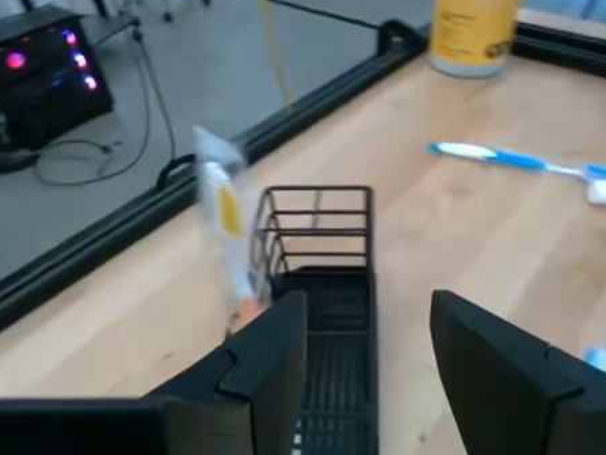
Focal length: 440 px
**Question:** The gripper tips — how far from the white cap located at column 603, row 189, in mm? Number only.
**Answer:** 387

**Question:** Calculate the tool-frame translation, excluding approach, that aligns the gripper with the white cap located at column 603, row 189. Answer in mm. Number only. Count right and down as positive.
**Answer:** [246, 48]

